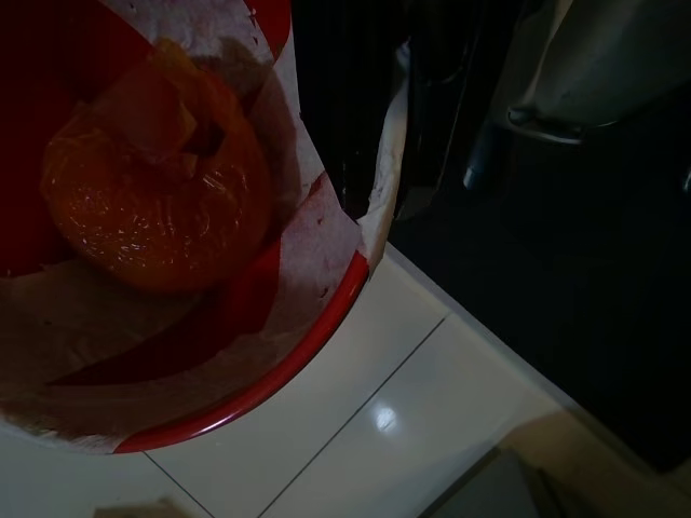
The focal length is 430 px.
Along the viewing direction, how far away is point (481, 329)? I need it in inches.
Somewhere near 26.4 inches.
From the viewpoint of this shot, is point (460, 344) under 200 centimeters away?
Yes
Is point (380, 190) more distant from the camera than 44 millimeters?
Yes
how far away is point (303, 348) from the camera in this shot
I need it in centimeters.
Roughly 10.8 centimeters.
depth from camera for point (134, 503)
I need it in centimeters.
Around 80.1 centimeters.
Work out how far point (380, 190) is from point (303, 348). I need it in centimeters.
4.9 centimeters
